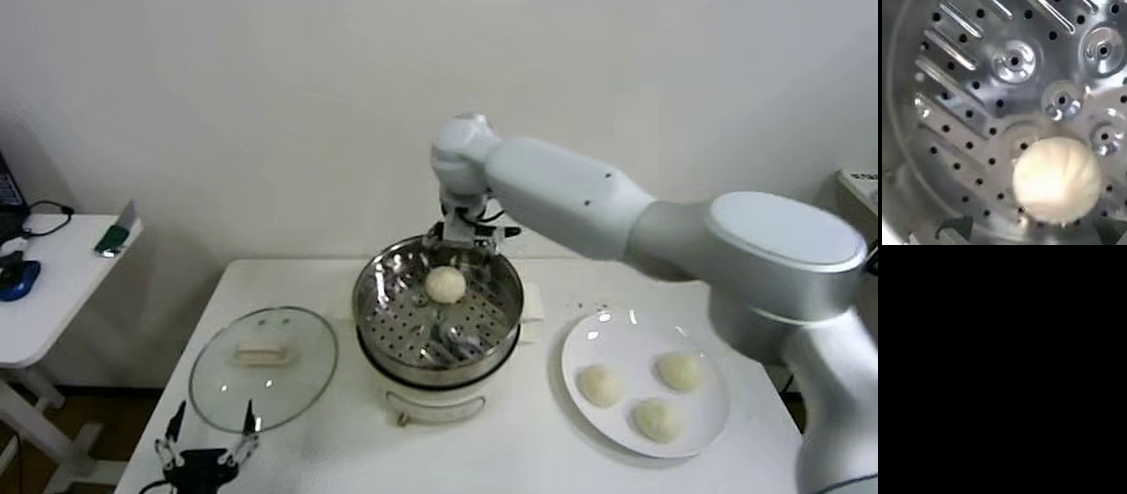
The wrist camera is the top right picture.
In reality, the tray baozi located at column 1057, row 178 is 0.07 meters wide.
